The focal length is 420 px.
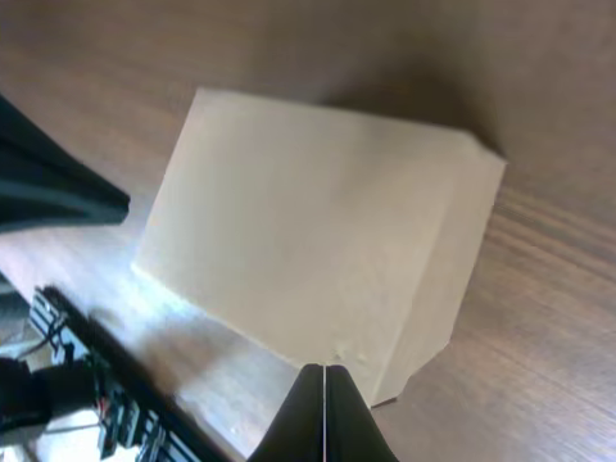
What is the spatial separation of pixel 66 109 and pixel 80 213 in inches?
20.36

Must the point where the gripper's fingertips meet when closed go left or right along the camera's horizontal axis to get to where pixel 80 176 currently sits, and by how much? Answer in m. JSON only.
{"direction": "left", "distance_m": 0.105}

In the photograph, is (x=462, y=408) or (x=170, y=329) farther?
(x=170, y=329)

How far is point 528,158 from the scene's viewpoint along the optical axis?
10.39 inches

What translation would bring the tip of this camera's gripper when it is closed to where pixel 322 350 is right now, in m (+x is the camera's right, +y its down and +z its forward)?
(0.004, 0.027, 0.120)

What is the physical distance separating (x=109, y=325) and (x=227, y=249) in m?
0.390

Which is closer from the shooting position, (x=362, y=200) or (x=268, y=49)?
(x=362, y=200)

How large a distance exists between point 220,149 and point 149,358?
1.124ft

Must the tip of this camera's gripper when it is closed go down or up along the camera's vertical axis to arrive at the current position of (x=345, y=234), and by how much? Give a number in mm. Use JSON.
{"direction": "up", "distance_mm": 33}

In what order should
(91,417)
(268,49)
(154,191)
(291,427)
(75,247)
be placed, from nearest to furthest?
(291,427) < (268,49) < (154,191) < (91,417) < (75,247)

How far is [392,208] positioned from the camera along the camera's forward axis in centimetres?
20.8

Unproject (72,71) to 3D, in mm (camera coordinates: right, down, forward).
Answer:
(-336, -229, 606)

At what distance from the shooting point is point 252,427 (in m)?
0.415

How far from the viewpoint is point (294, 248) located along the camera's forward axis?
0.769 ft

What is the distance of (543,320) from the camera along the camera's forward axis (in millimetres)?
261

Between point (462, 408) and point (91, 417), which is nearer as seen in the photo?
point (462, 408)

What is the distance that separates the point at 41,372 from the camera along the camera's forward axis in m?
0.489

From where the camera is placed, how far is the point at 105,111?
1.825ft

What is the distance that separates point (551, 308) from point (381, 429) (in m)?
0.163

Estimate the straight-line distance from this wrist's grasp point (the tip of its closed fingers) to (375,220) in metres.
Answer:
0.128

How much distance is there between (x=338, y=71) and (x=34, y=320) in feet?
1.960

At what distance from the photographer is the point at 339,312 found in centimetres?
21.4

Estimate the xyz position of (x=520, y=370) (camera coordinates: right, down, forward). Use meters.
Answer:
(0.141, 0.093, 0.270)

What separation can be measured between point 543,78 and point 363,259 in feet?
0.564

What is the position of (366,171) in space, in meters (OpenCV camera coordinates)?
(0.031, -0.031, 0.218)

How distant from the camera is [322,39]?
35.5 centimetres

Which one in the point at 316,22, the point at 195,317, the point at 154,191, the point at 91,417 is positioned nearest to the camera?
the point at 316,22
